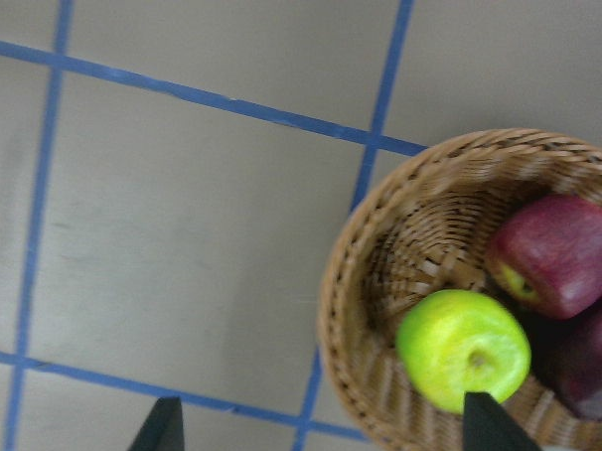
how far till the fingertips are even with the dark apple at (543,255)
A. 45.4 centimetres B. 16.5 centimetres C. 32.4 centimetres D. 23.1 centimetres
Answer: B
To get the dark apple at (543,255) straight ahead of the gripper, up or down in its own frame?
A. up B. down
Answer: A
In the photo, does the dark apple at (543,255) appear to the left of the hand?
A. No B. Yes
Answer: A
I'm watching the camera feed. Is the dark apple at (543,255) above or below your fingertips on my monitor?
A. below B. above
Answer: B
